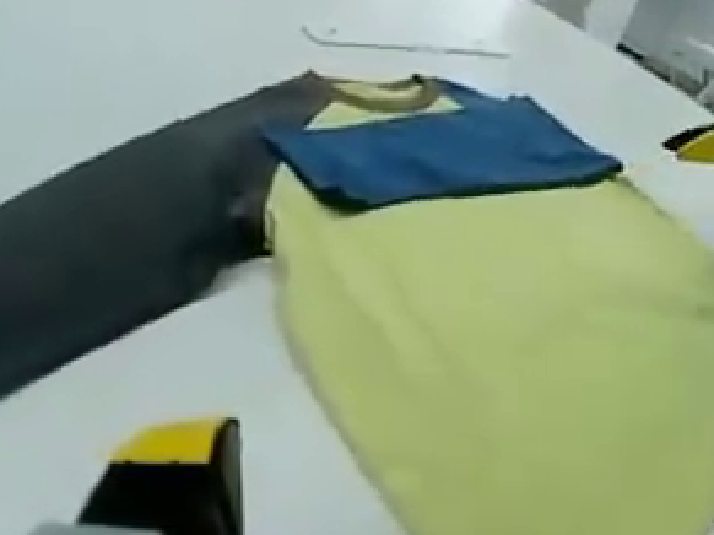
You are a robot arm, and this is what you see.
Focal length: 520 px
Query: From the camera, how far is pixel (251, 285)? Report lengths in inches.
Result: 10.4in
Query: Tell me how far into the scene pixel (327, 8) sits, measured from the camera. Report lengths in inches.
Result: 25.1in
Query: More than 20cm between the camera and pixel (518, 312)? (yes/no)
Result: yes
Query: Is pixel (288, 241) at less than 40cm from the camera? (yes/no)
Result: yes
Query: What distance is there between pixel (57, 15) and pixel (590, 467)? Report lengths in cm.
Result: 62.8cm
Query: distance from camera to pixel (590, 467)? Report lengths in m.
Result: 0.212m
